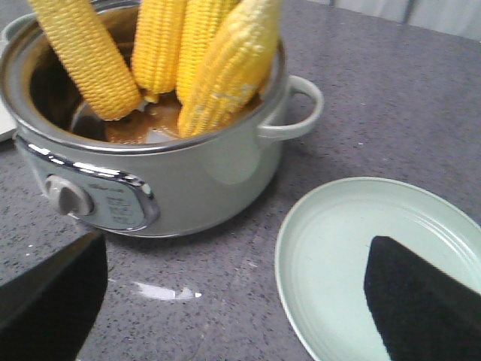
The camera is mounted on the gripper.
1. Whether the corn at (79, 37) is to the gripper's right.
nope
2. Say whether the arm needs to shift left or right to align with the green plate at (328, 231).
right
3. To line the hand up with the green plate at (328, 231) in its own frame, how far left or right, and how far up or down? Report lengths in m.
0.085 meters to the right and 0.112 meters down
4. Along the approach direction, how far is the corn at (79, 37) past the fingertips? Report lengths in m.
0.240 meters
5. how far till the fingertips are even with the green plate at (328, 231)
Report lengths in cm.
20.9 centimeters
